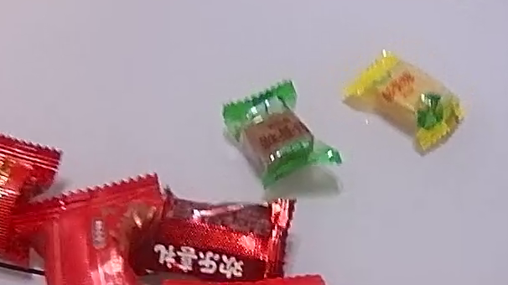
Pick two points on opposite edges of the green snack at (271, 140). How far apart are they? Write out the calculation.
Actual size ~ 2.4 cm
Endpoints: (247, 157), (301, 121)
Apparent size = sqrt((301 - 247)**2 + (157 - 121)**2) = 65 px
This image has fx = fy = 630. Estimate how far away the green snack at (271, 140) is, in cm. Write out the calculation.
Distance = focal length * actual size / apparent size = 630 * 2.4 / 65 = 23.3 cm
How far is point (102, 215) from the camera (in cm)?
19.1
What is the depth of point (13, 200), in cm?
20.7
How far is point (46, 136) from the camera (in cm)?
25.1
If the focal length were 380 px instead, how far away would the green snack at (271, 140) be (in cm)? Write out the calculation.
Distance = focal length * actual size / apparent size = 380 * 2.4 / 65 = 14.0 cm
